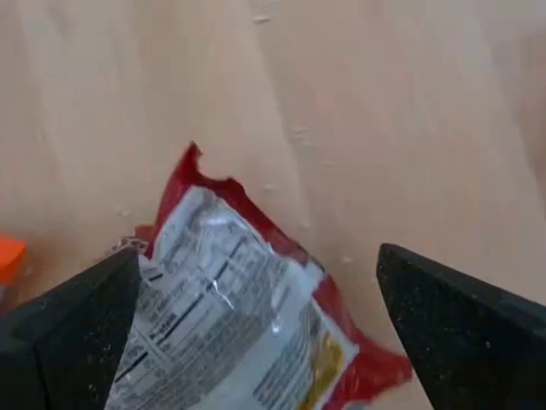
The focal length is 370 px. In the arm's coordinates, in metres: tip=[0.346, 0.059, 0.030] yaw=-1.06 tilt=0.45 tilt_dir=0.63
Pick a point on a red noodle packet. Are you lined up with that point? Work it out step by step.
Red noodle packet: pixel (231, 308)
Spot straight below the gripper: (261, 267)
Gap right in the image ≈ -0.009 m
Gap up in the image ≈ -0.011 m
Image right, in the arm's axes = (cos(yaw), sin(yaw)) = (cos(-1.06), sin(-1.06)) = (0.489, -0.872)
Image up, in the arm's axes = (-sin(yaw), cos(yaw)) = (0.872, 0.489)
Move = gap right · image right + gap up · image up = -0.009 · (0.489, -0.872) + (-0.011) · (0.872, 0.489) = (-0.014, 0.002) m
Goal = tip + move = (0.346, 0.059) + (-0.014, 0.002) = (0.332, 0.061) m
Length of the move = √((-0.014)² + 0.002²) = 0.014 m
Lined up (within 0.02 m)? 0.014 < 0.02, so yes
